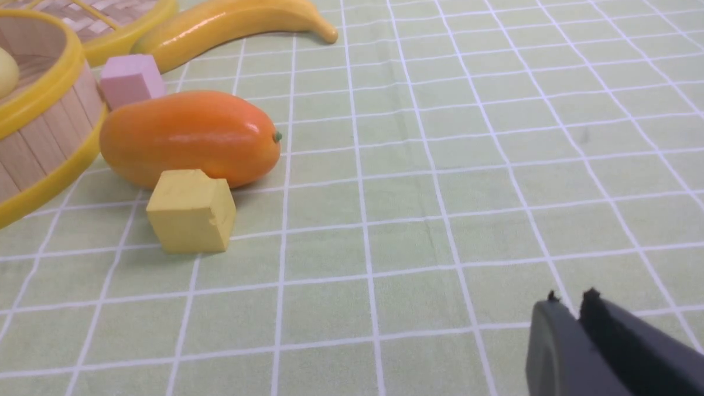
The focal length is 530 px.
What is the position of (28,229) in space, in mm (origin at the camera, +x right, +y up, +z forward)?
(-199, -19, 332)

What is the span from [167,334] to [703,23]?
48.3cm

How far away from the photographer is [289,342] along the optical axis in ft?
0.839

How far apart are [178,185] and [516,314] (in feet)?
0.628

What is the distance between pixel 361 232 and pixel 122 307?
13.4 cm

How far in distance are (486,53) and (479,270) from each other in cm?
24.5

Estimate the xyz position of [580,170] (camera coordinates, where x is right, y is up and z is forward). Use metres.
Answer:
(0.143, 0.017, 0.333)

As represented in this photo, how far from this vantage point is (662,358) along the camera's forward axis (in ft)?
0.282

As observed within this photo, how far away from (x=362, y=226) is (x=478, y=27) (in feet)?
0.897

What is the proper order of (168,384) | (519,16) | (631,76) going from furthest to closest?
(519,16) > (631,76) > (168,384)

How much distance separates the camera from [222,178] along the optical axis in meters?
0.307

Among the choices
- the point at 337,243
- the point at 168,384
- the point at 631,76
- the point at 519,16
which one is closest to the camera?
the point at 168,384

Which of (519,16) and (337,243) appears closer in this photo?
(337,243)

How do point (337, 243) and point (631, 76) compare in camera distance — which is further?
point (631, 76)

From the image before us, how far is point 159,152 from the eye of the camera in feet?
1.032

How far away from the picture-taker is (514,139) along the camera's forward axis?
0.362 metres

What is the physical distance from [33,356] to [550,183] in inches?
11.76

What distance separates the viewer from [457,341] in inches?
9.77

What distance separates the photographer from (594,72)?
415 millimetres

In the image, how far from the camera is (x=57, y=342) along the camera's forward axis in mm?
269

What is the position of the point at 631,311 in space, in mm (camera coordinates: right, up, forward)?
(134, -54, 253)

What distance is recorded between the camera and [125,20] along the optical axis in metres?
0.522

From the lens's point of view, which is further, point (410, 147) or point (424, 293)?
point (410, 147)
